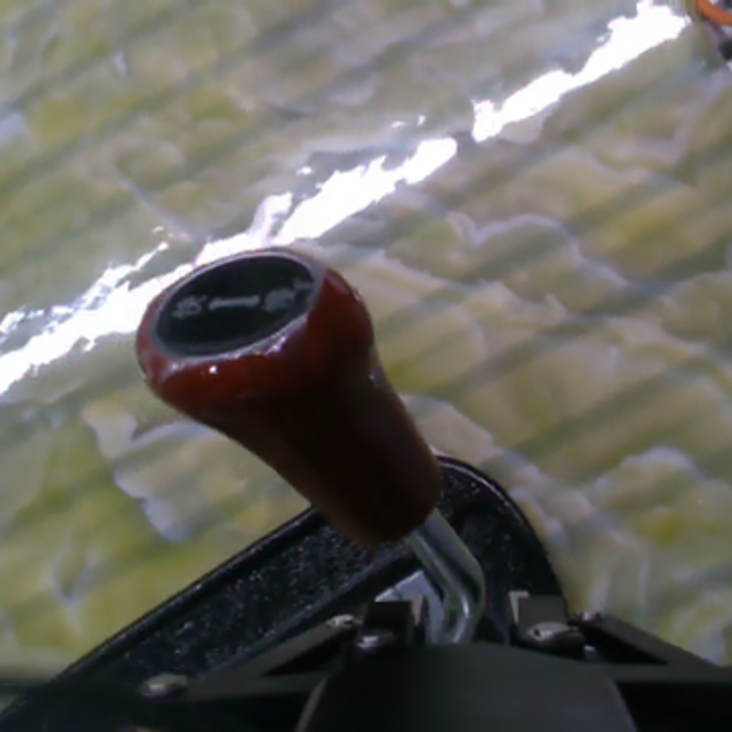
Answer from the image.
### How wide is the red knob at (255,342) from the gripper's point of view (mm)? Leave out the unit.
38

